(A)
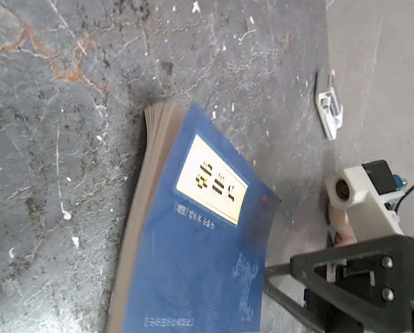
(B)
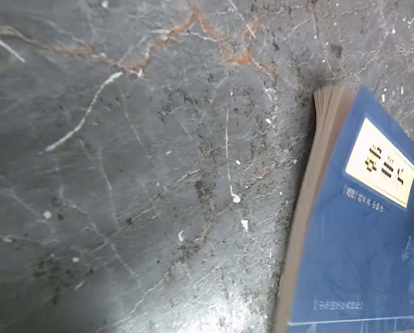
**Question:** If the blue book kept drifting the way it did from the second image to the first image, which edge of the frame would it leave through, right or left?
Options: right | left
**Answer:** left

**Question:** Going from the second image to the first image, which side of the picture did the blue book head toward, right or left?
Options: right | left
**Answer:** left

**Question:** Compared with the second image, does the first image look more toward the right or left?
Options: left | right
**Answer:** right

